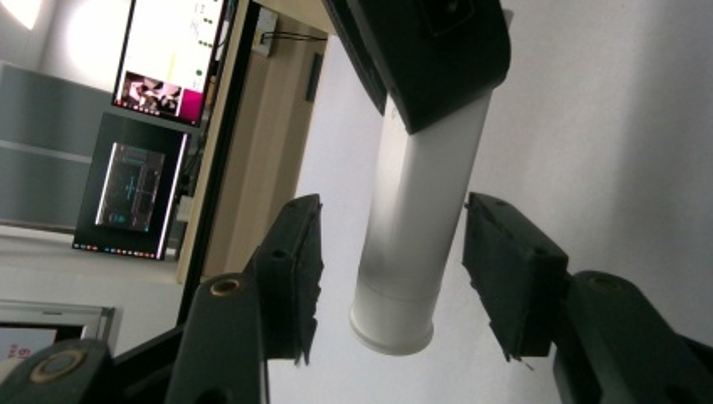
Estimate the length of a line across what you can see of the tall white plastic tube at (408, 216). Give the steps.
Actual size ≈ 2.2 cm
Endpoints: (371, 208), (455, 228)
Size in pixels = √((455 - 371)² + (228 - 208)²) = 86 px
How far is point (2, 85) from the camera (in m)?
1.61
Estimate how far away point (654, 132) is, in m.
0.11
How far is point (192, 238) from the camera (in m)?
1.18
